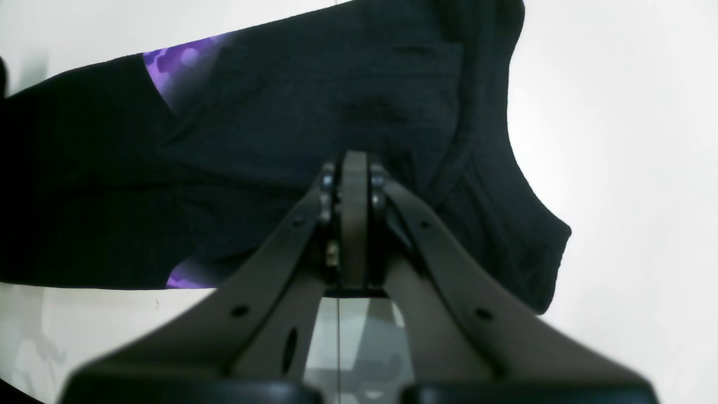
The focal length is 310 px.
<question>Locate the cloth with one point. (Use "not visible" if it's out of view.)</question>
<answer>(349, 83)</answer>
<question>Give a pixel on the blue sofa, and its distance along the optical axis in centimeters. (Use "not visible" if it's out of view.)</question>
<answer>not visible</answer>
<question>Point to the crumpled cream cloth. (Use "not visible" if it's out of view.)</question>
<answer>not visible</answer>
